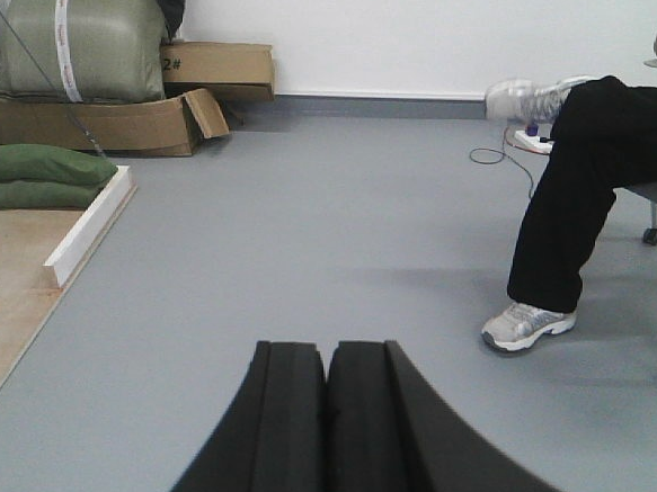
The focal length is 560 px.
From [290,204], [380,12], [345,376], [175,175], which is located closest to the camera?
[345,376]

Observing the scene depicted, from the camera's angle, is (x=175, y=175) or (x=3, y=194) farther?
(x=175, y=175)

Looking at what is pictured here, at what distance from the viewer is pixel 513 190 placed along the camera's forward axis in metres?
2.18

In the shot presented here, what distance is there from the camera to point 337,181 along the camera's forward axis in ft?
7.28

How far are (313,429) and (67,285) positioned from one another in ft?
5.50

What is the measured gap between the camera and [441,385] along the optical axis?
130.9 centimetres

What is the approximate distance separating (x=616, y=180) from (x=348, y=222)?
2.941ft

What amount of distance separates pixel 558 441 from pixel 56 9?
222.6 centimetres

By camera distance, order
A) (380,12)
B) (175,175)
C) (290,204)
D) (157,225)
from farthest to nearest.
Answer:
1. (380,12)
2. (175,175)
3. (290,204)
4. (157,225)

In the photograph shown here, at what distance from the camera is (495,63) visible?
2675 millimetres

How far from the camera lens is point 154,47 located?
228.0cm

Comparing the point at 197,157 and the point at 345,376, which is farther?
the point at 197,157

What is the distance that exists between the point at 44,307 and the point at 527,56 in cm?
231.2

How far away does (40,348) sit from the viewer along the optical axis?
1.40 meters

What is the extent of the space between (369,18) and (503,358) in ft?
5.90

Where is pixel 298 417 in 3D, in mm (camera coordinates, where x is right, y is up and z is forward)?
(-6, -32, 104)

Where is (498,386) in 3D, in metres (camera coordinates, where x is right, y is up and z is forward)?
(0.398, -0.330, 1.324)

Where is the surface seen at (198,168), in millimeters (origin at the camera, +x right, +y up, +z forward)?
(-533, 320, 2294)

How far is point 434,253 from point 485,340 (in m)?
0.41

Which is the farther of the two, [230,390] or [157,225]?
[157,225]

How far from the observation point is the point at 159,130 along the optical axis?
7.505ft

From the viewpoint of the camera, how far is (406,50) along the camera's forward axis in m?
2.66

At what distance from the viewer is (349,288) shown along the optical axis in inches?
64.13
